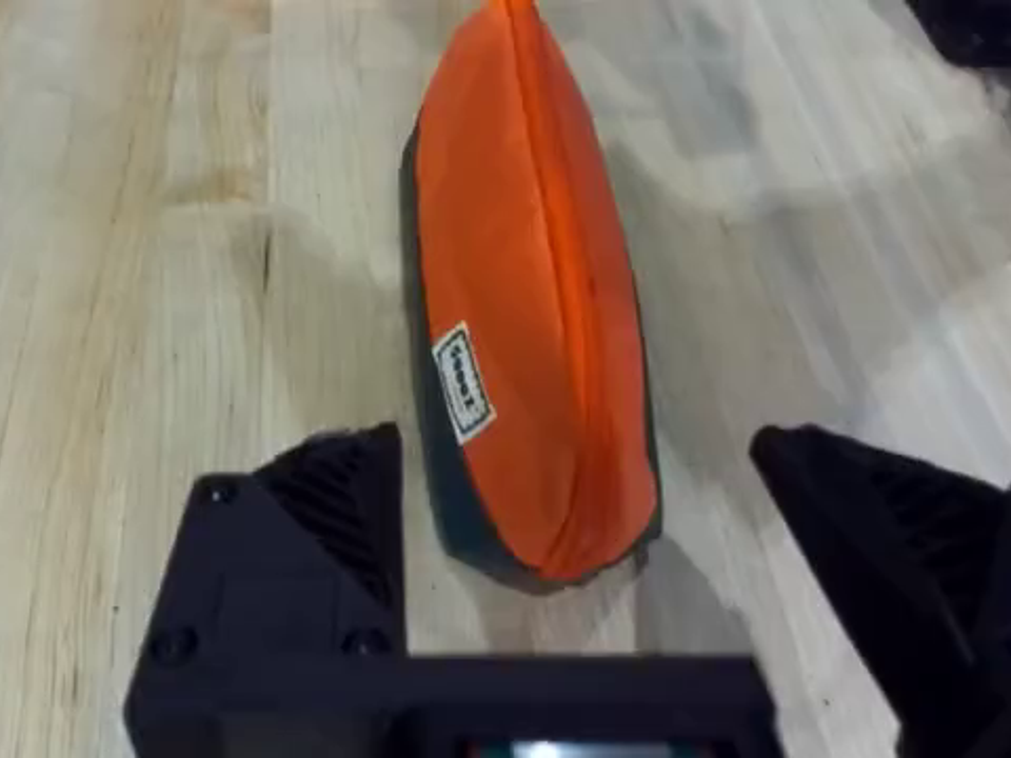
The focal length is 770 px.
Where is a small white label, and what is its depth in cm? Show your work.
Pixel: (462, 380)
Edge pixels: (447, 336), (478, 432)
Size in the image = sqrt((478 - 447)**2 + (432 - 336)**2) = 101 px
Real size ~ 3.3 cm
Depth = focal length * real size / size in the image = 770 * 3.3 / 101 = 25.2 cm
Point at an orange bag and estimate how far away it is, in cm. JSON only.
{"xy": [536, 403], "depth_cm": 21.2}
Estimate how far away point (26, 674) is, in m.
0.238
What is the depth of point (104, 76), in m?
0.374
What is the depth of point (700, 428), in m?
0.302
